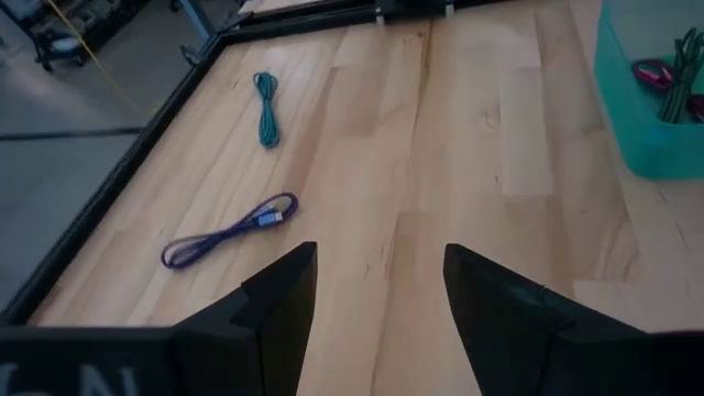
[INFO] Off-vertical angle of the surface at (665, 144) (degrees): 3 degrees
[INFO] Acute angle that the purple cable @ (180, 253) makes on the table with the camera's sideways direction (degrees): 16 degrees
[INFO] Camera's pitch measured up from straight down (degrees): 41 degrees
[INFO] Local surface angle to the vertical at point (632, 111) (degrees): 7 degrees
